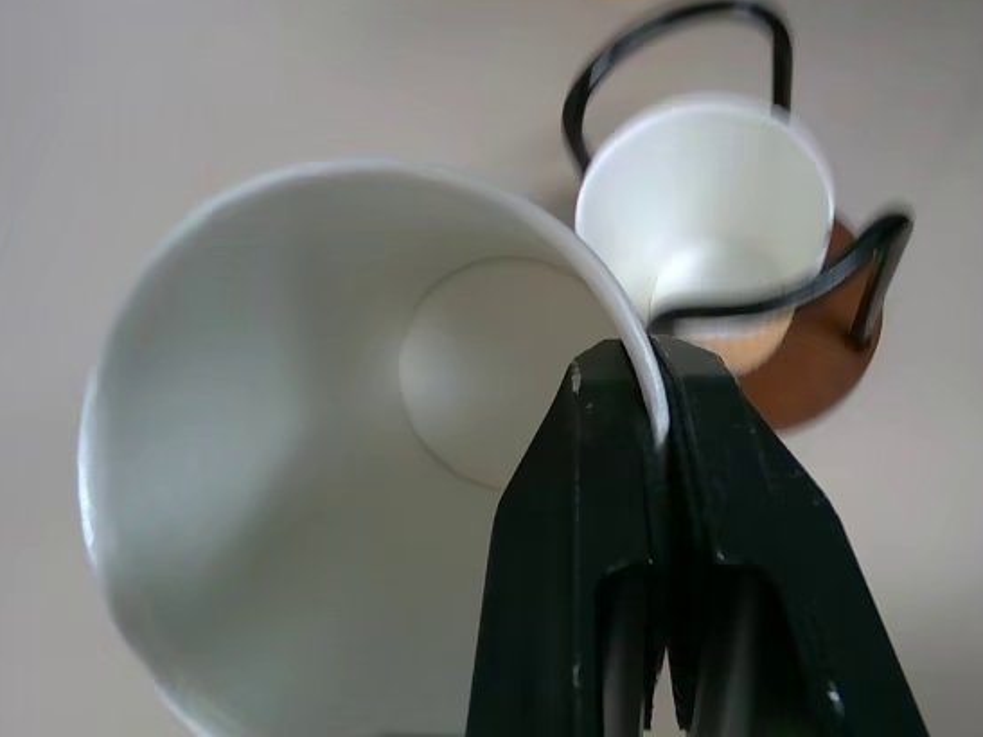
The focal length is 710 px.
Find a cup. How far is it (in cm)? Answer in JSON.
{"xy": [243, 495], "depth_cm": 10.8}
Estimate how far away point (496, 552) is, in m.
0.061
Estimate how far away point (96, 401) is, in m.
0.086
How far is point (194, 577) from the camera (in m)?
0.093
